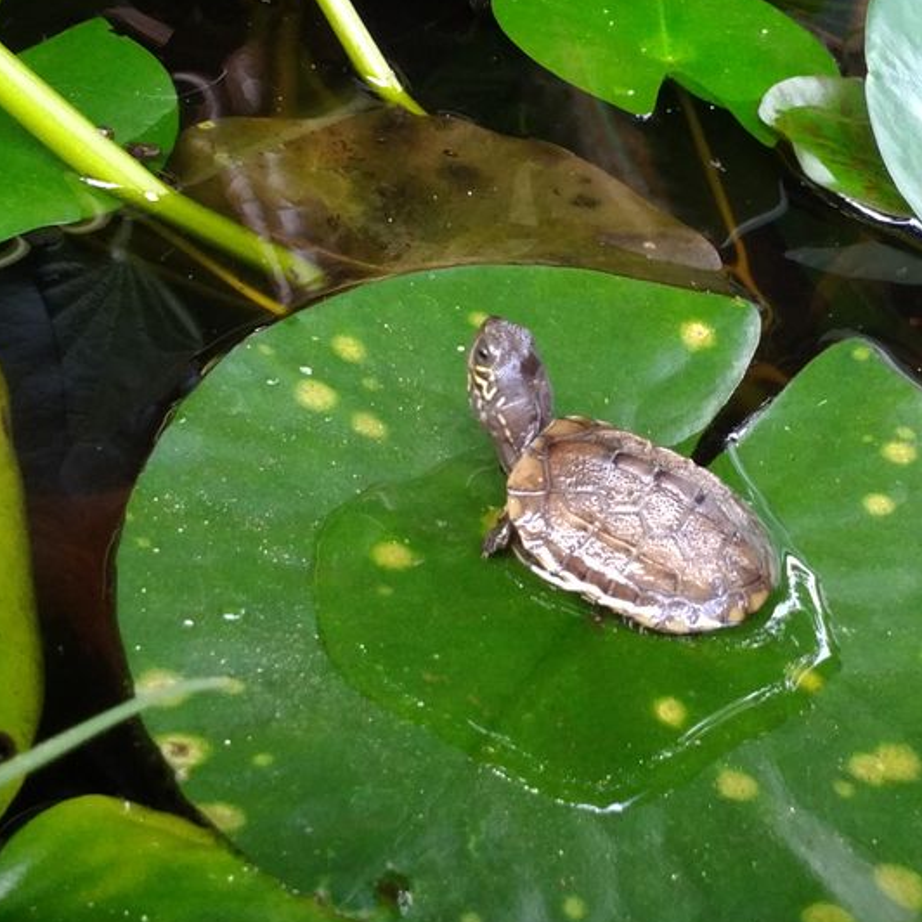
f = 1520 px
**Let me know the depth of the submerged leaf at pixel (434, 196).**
0.280 metres.

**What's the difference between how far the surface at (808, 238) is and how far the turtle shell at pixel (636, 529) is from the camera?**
0.078 metres.

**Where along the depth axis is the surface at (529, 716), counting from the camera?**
0.197 metres.

